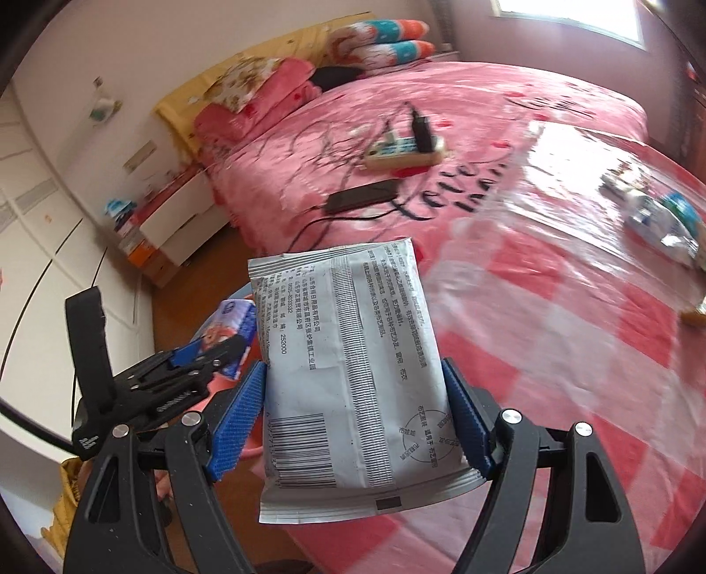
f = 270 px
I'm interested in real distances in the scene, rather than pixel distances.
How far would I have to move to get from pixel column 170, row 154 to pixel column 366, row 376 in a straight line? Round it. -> About 2.02 m
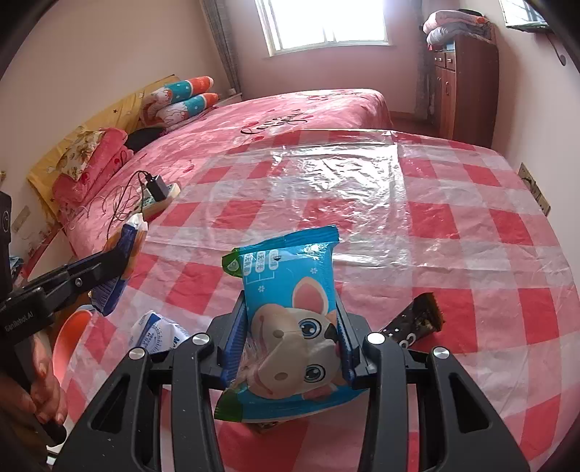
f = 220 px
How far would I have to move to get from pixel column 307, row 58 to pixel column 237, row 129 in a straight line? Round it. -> About 1.89 m
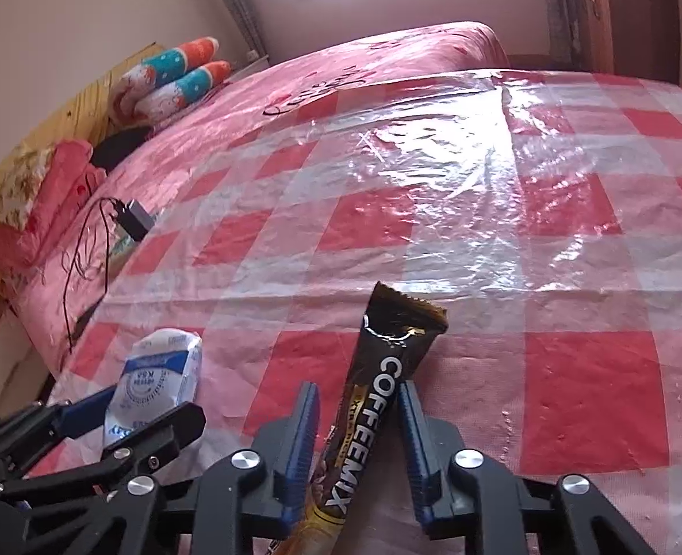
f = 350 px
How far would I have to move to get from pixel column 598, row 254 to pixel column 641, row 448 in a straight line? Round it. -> About 0.09 m
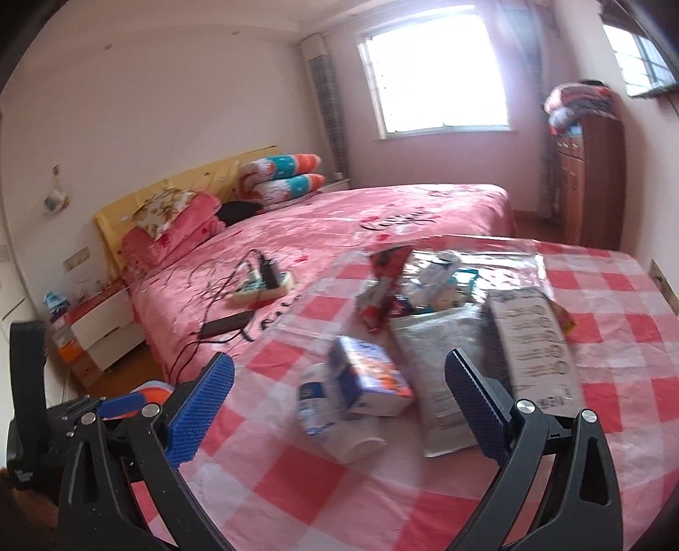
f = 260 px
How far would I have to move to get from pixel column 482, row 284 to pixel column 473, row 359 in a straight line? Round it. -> About 0.18 m
